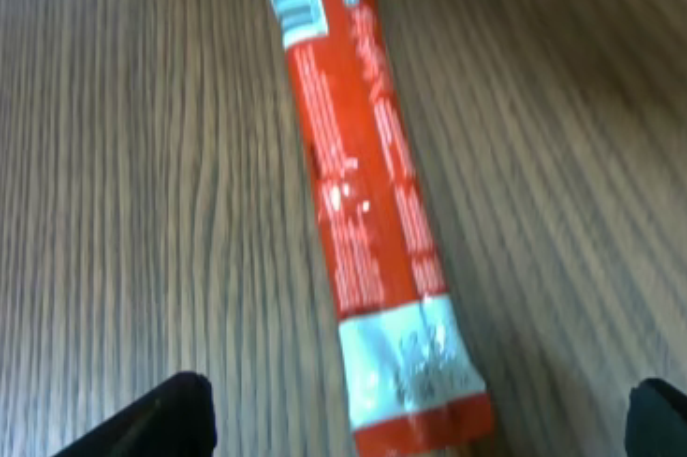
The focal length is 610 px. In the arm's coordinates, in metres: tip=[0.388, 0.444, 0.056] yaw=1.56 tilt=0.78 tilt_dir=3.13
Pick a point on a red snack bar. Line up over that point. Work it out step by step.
Red snack bar: at (420, 411)
Where the gripper would land: (424, 407)
Offset right in the picture: about -0.001 m
Offset up in the picture: about -0.001 m
Picture right, in the arm's axes = (cos(yaw), sin(yaw)) = (cos(1.56), sin(1.56)) = (0.011, 1.000)
Picture up, in the arm's axes = (-sin(yaw), cos(yaw)) = (-1.000, 0.011)
Move = offset right * picture right + offset up * picture up = -0.001 * (0.011, 1.000) + (-0.001) * (-1.000, 0.011) = (0.001, -0.001) m
Target = tip + move = (0.388, 0.444) + (0.001, -0.001) = (0.389, 0.443) m
Distance to move = sqrt(0.001^2 + (-0.001)^2) = 0.001 m
Lined up before the move (within 0.02 m)? 0.001 < 0.02, so yes
